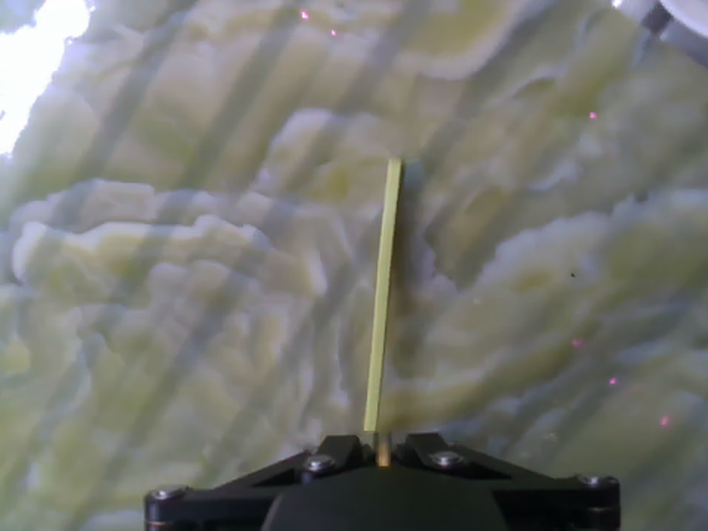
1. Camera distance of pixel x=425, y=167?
271 mm
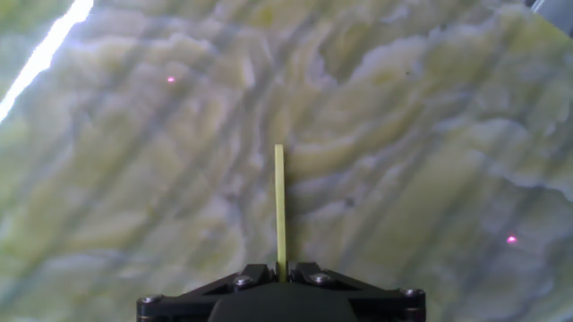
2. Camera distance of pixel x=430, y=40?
280 mm
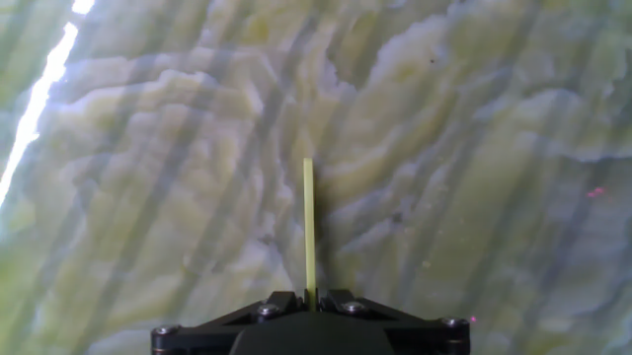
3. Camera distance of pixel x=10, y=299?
268 mm
